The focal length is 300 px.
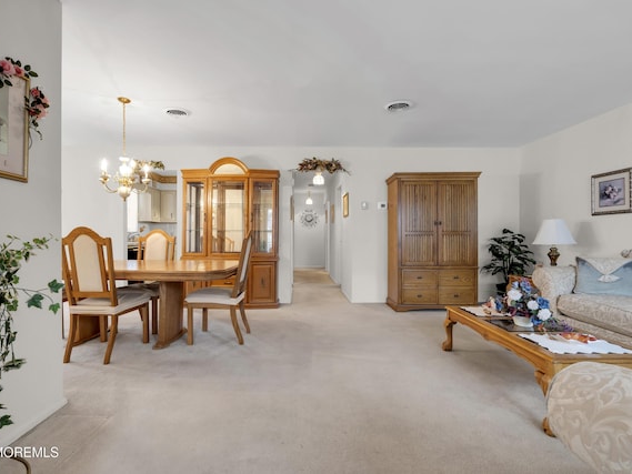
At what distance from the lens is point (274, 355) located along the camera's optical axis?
2565 mm

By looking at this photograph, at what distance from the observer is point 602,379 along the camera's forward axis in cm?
68

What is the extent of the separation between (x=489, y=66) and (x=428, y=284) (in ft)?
8.73

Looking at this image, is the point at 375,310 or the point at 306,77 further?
the point at 375,310

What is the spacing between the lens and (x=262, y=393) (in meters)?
1.95

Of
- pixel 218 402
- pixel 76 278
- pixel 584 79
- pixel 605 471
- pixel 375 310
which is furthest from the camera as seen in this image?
pixel 375 310

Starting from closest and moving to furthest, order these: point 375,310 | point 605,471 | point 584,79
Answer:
point 605,471 → point 584,79 → point 375,310

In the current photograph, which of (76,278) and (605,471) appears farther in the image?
(76,278)

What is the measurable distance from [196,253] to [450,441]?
12.3ft

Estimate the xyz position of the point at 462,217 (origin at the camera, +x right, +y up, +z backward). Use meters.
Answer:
(2.01, 0.28, -4.24)

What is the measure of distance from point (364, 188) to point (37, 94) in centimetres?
393

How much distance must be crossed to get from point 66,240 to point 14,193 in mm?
940

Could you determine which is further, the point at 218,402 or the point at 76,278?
the point at 76,278

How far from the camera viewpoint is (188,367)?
229cm

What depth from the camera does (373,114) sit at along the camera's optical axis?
3.49 meters

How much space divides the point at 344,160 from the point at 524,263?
3.03 meters

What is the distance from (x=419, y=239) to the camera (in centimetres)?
424

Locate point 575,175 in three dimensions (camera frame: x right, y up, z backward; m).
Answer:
(3.23, 0.76, -3.90)

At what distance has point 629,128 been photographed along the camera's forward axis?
3.29 metres

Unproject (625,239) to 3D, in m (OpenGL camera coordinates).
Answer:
(3.24, -0.02, -3.31)

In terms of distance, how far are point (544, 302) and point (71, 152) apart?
6.13m

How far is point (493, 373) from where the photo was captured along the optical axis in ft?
7.59

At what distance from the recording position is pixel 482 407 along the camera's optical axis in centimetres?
185
